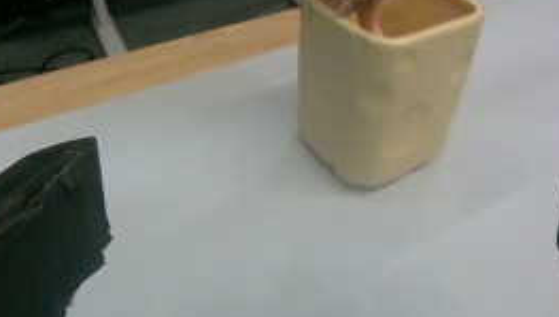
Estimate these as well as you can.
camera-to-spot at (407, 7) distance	0.292 meters
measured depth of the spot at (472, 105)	0.363 meters
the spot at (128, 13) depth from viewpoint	1.744 meters
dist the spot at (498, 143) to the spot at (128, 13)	1.680 meters
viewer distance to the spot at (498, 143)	0.331 meters
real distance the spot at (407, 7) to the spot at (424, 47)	0.079 meters
